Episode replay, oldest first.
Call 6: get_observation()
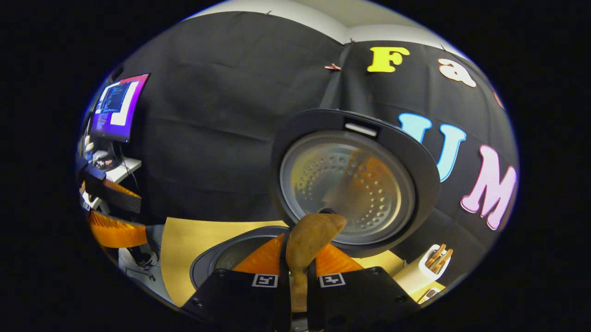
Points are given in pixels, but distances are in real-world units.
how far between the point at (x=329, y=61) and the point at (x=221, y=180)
122.8 cm.

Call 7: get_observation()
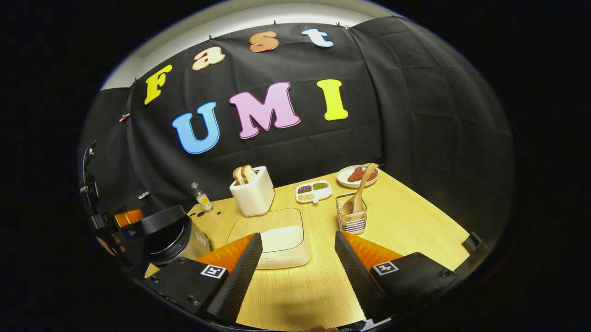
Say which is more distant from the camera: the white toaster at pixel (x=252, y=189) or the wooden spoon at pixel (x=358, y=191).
The white toaster.

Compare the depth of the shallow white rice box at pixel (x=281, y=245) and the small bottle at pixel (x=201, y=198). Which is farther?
The small bottle.

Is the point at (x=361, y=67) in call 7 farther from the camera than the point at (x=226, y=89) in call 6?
Yes.

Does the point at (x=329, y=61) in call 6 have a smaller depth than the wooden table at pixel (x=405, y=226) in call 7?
No.

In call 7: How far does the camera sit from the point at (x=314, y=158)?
90.9 cm.

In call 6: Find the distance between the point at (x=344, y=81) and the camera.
74.6 cm.

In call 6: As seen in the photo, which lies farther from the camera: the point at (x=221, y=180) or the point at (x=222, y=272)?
The point at (x=221, y=180).

